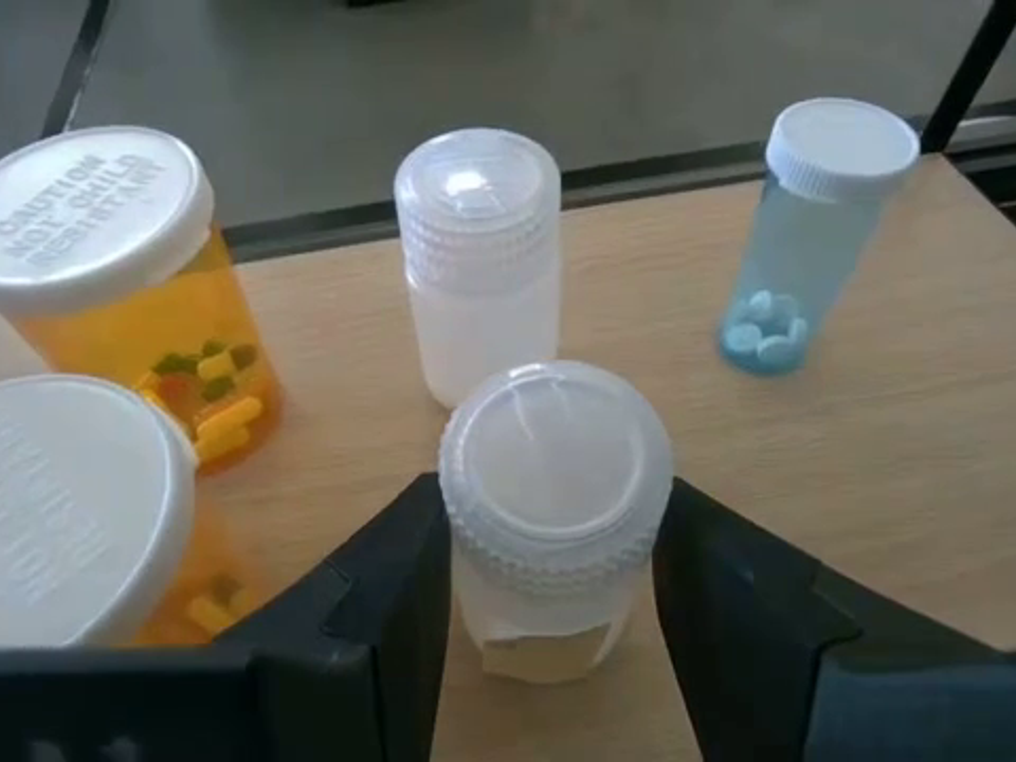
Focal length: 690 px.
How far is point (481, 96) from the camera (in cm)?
187.0
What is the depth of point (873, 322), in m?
0.183
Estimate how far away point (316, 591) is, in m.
0.069
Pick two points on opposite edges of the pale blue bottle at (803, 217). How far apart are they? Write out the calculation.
True size ≈ 6.5 cm
Endpoints: (724, 356), (868, 104)
Apparent size = √((868 − 724)² + (356 − 104)²) = 290 px
